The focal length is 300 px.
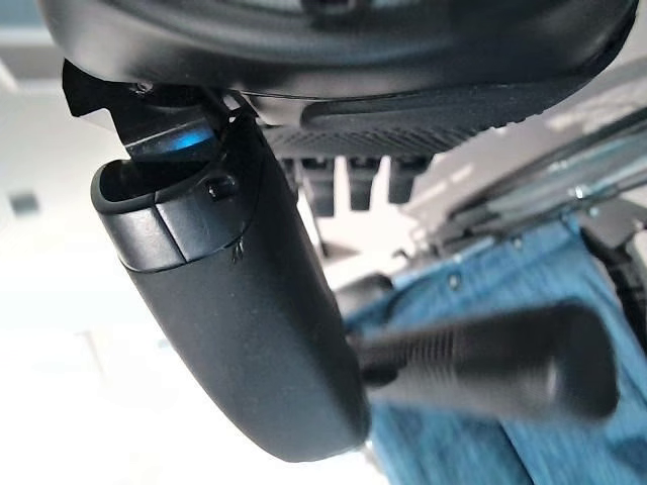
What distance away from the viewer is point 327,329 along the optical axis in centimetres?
8.9

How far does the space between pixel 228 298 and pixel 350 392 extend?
8.0 cm

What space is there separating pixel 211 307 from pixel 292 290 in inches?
0.77

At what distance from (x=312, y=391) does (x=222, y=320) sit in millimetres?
37

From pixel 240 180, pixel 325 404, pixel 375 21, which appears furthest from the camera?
pixel 325 404

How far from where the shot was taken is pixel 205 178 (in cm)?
6.0

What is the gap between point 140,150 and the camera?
6.1 centimetres

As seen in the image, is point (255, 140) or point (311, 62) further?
point (255, 140)

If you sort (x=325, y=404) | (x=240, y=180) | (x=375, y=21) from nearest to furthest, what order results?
(x=375, y=21), (x=240, y=180), (x=325, y=404)

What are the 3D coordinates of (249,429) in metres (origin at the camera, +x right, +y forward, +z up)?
(-0.022, 0.092, -0.054)

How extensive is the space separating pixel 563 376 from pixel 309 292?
0.131 m

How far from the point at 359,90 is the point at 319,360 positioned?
0.069 m

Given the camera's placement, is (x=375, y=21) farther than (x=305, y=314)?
No

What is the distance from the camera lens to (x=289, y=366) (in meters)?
0.083

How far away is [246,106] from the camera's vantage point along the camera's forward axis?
61 mm

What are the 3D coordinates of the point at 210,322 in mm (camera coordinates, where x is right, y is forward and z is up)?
(-27, 72, -17)

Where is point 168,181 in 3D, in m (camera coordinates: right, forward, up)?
(-0.032, 0.062, 0.014)

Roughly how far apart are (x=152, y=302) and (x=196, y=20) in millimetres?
56

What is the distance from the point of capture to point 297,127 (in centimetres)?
6.8

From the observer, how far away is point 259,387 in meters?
0.085

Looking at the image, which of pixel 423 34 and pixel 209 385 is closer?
pixel 423 34

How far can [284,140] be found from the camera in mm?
80

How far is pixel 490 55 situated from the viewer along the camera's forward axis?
4.5cm
